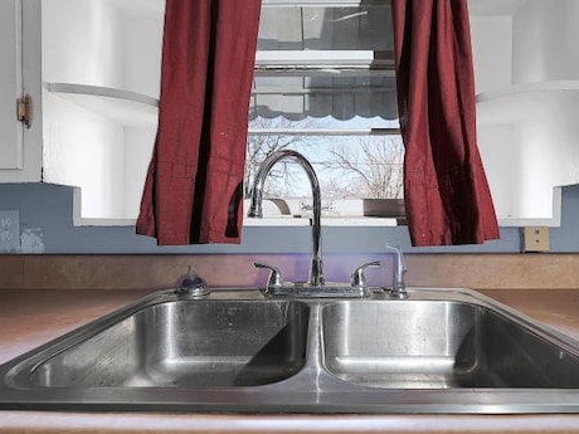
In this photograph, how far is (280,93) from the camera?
1441 millimetres

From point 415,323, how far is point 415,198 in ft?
1.04

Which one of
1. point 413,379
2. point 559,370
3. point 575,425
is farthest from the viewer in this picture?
point 413,379

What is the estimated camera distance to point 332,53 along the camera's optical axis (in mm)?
1319

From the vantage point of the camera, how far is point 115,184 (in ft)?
4.66

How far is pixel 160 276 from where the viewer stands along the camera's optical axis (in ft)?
4.40

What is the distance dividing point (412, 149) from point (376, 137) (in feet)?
0.92

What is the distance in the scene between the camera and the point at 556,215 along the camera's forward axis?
121 centimetres

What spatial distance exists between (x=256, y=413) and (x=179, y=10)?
1.03 metres

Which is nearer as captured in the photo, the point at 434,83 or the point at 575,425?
the point at 575,425

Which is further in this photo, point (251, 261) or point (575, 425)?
point (251, 261)

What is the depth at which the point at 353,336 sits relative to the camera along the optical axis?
43.1 inches

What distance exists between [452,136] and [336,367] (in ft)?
2.12

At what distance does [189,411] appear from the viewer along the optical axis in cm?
55

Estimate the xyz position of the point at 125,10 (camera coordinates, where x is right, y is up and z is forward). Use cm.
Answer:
(-49, 62, 141)

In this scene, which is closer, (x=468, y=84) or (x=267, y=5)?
(x=468, y=84)

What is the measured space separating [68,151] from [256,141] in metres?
0.53

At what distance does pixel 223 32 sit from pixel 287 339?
79cm

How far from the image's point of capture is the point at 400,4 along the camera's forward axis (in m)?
1.19

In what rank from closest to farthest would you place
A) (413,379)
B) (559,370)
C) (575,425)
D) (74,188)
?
(575,425)
(559,370)
(413,379)
(74,188)

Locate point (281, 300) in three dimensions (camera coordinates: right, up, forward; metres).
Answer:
(-0.02, -0.21, 1.12)

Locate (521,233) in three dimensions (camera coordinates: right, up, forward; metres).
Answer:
(0.69, -0.05, 1.32)

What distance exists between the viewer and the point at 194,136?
1.18 meters
